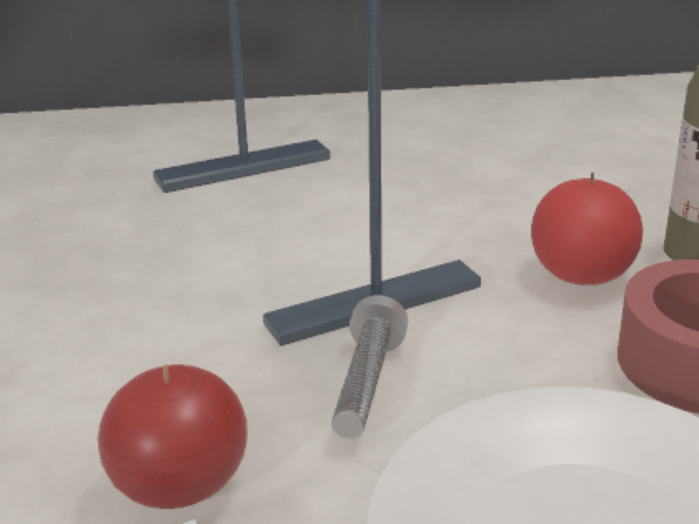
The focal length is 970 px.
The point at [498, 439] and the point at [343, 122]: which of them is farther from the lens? The point at [343, 122]
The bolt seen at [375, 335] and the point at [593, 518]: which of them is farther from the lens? The bolt seen at [375, 335]
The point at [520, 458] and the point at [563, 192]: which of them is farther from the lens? The point at [563, 192]
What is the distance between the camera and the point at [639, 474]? About 53.8 cm
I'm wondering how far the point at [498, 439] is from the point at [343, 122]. About 53.0 cm
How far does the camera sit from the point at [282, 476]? About 55.7 cm
